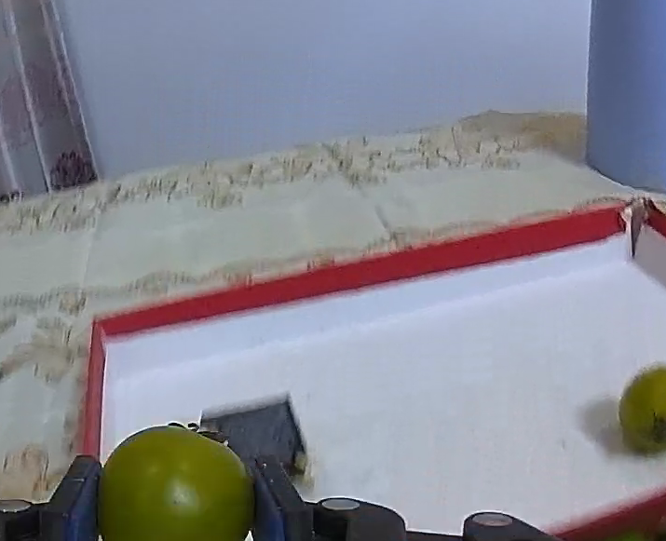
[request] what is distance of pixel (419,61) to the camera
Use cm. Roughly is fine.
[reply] Approximately 116 cm.
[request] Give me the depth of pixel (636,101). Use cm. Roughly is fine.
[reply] That's 50 cm.
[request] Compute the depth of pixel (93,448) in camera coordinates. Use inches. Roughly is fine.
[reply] 10 in or so.
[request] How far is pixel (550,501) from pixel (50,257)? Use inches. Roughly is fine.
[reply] Estimated: 15 in.
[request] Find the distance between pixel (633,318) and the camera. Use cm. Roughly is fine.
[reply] It's about 34 cm away.
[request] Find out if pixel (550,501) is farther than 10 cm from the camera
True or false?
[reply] true
